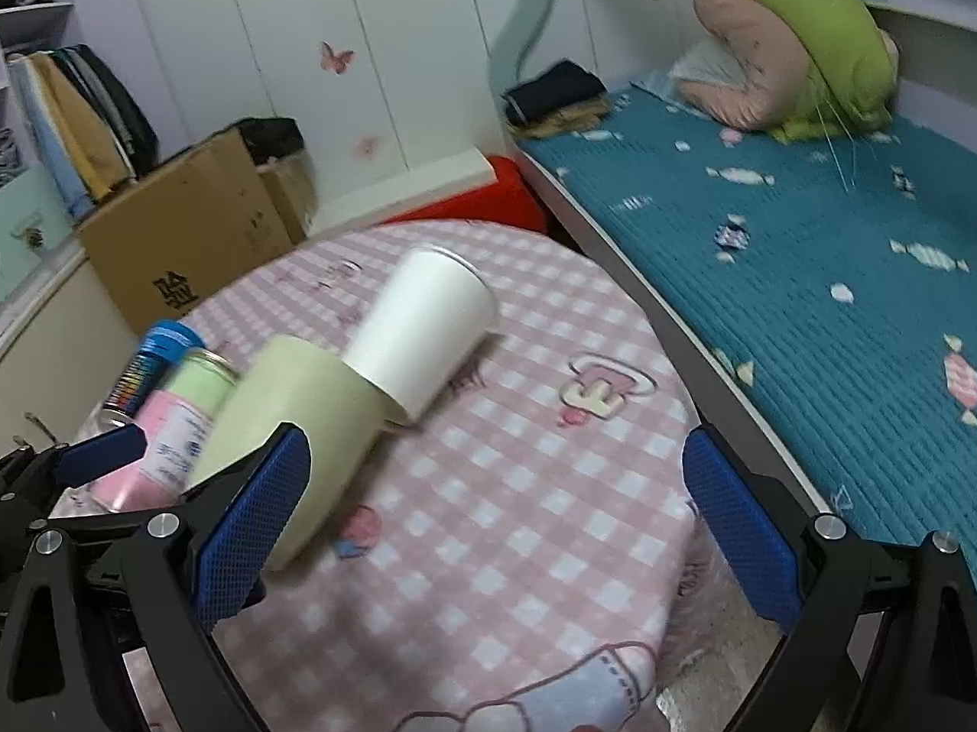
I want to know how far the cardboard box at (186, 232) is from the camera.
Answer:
approx. 93.3 centimeters
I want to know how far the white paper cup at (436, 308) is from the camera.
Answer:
approx. 26.0 centimeters
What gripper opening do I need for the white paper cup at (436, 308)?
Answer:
approx. 6.1 centimeters
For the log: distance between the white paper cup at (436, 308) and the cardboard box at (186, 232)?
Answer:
approx. 97.6 centimeters
